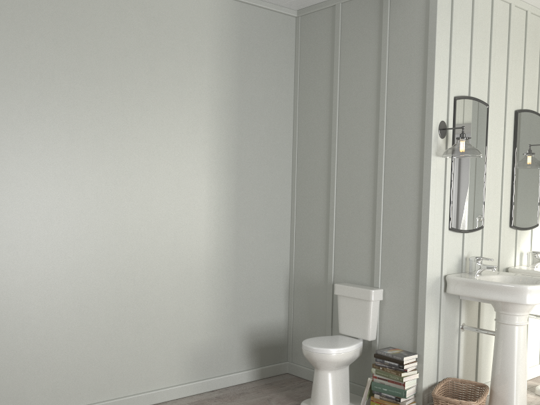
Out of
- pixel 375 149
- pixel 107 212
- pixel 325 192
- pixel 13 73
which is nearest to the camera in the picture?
pixel 13 73

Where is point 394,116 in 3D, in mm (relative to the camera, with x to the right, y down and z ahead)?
(792, -550, 3914)

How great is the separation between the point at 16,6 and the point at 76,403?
7.51 feet

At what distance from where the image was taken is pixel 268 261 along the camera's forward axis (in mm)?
4415

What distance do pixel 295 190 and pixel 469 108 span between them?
4.34 feet

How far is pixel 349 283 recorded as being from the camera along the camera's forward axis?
4114 millimetres

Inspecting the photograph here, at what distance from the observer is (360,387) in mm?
4055

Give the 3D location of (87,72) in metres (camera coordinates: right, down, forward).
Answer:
(-1.07, -0.76, 3.39)

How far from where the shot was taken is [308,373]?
4.40m

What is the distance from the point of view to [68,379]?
131 inches

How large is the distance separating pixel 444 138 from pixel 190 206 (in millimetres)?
1662

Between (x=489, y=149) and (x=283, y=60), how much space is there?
5.19 feet

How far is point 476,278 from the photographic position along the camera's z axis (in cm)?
382

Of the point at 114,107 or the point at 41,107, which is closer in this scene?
the point at 41,107

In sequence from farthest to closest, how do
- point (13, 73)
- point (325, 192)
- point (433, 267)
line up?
point (325, 192) > point (433, 267) > point (13, 73)

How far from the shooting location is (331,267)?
14.0 ft

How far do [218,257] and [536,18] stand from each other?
2.91m

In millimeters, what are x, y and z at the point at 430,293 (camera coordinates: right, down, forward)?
(984, 568, 3737)

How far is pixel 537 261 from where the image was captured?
14.7ft

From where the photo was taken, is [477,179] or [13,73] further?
[477,179]

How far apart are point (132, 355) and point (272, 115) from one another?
6.59 feet

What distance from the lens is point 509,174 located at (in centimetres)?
439

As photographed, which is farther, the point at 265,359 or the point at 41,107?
the point at 265,359
